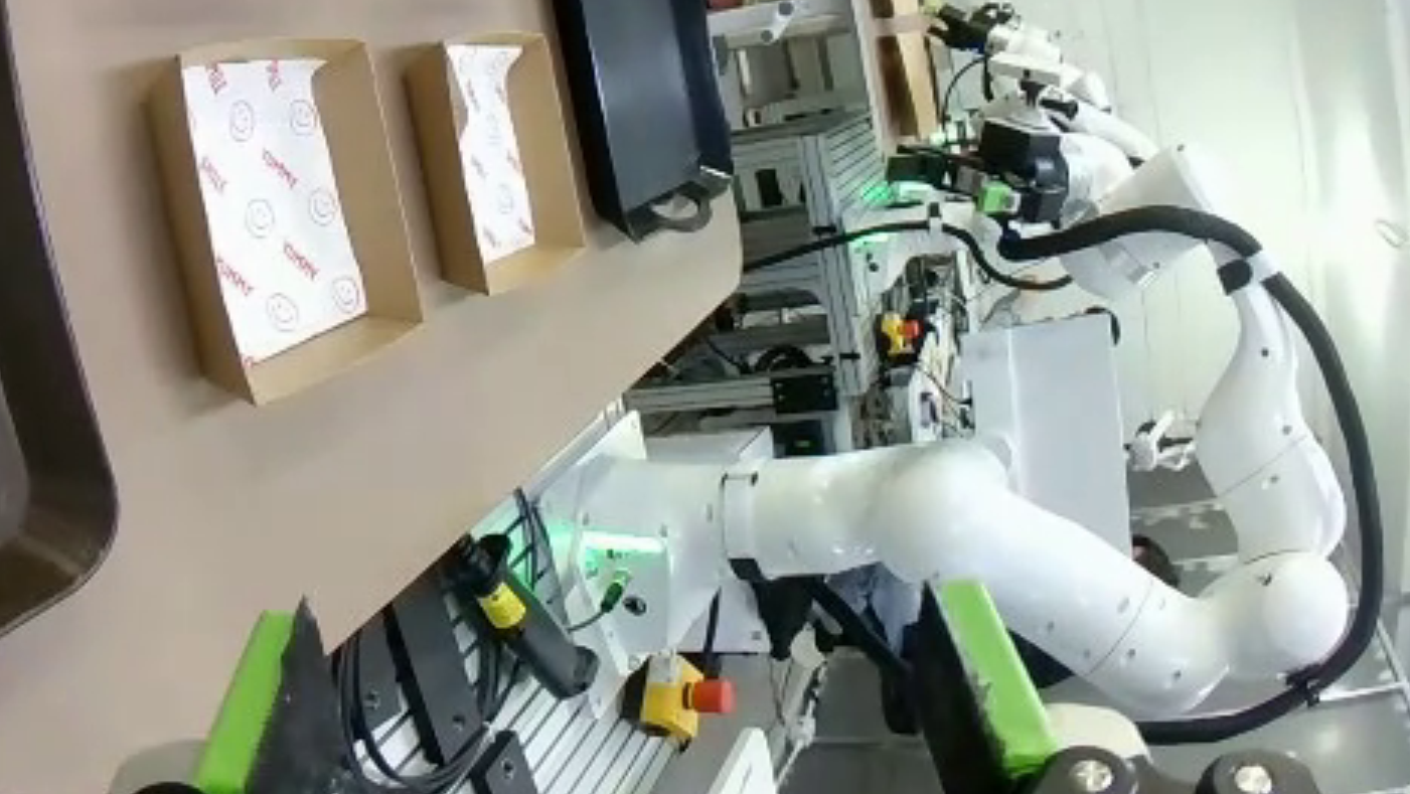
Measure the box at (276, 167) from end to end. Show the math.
Real size ≈ 15.5 cm
Edge pixels: (250, 43), (321, 380)
Size in pixels = √((321 - 250)² + (380 - 43)²) = 344 px
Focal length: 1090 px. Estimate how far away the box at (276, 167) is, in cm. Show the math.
Distance from the camera = focal length · real size / size in pixels = 1090 · 15.5 / 344 = 49.1 cm
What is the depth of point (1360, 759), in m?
2.929
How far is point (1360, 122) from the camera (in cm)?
352.4
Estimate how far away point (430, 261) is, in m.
0.594
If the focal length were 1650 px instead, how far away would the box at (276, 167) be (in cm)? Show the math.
Distance from the camera = focal length · real size / size in pixels = 1650 · 15.5 / 344 = 74.3 cm
